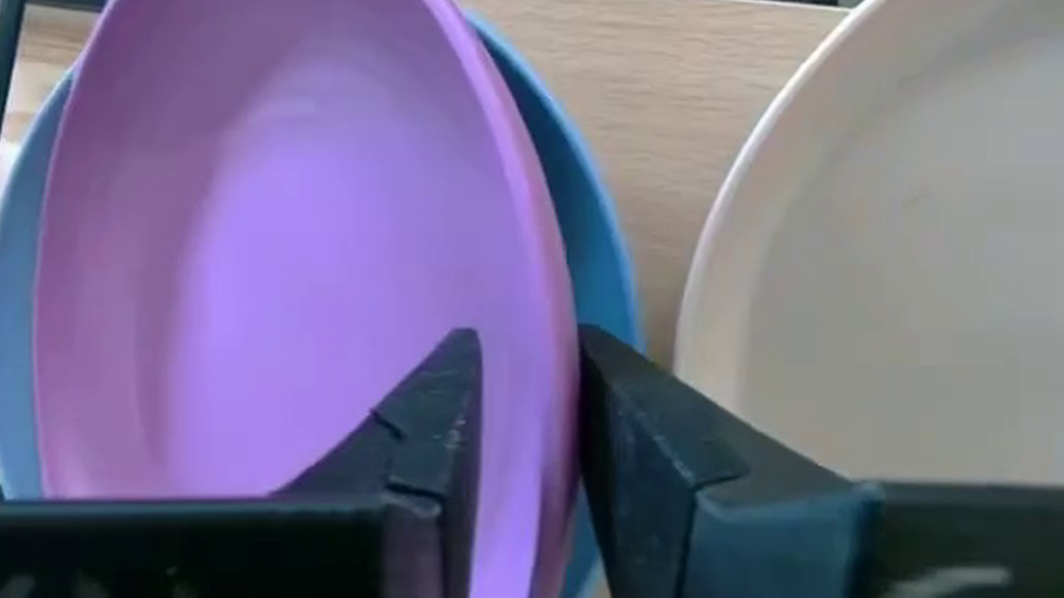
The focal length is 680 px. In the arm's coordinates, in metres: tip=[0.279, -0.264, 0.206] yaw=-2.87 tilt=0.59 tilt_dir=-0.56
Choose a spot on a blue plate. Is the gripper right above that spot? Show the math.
Blue plate: at (605, 282)
Going straight down, the gripper lands at: (546, 349)
Gap right in the picture: about 0.006 m
Gap up in the picture: about 0.012 m
Picture right, in the arm's axes = (cos(yaw), sin(yaw)) = (cos(-2.87), sin(-2.87)) = (-0.963, -0.268)
Picture up, in the arm's axes = (-sin(yaw), cos(yaw)) = (0.268, -0.963)
Move = gap right * picture right + gap up * picture up = 0.006 * (-0.963, -0.268) + 0.012 * (0.268, -0.963) = (-0.003, -0.013) m
New position = tip + move = (0.279, -0.264) + (-0.003, -0.013) = (0.276, -0.277) m
Distance to move = sqrt((-0.003)^2 + (-0.013)^2) = 0.013 m
Lined up (within 0.02 m)? 0.013 < 0.02, so yes
